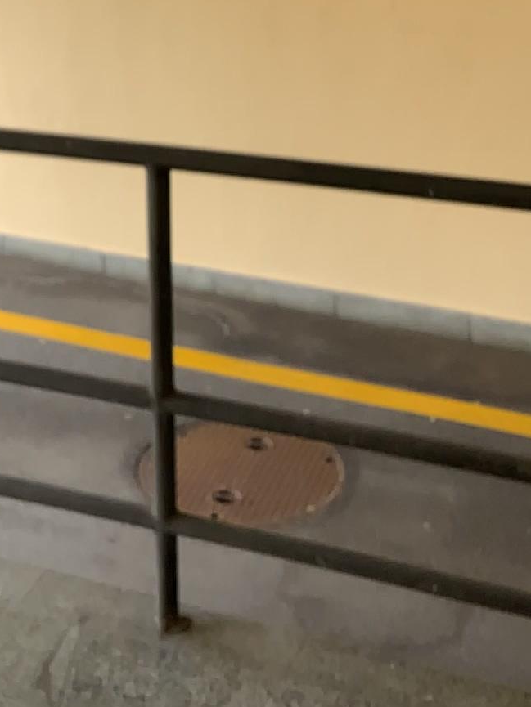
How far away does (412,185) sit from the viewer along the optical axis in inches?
77.5

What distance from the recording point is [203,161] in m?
2.15

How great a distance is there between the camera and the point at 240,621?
266 cm

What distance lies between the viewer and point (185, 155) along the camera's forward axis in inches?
83.2

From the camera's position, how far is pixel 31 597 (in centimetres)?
260

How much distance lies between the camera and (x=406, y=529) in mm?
4426
